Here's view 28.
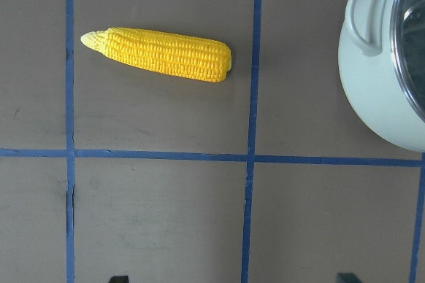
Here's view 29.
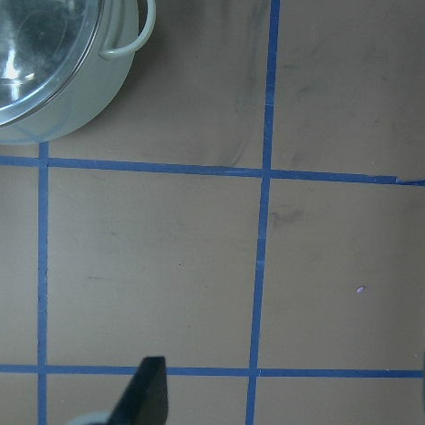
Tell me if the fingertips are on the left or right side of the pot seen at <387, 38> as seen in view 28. left
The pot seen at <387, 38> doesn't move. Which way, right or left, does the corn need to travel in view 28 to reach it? right
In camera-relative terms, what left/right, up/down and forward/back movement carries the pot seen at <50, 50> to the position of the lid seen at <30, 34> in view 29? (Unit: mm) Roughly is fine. left 17 mm, then up 14 mm, then back 2 mm
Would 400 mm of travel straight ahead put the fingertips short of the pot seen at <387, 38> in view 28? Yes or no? no
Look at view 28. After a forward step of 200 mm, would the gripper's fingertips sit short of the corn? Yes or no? yes
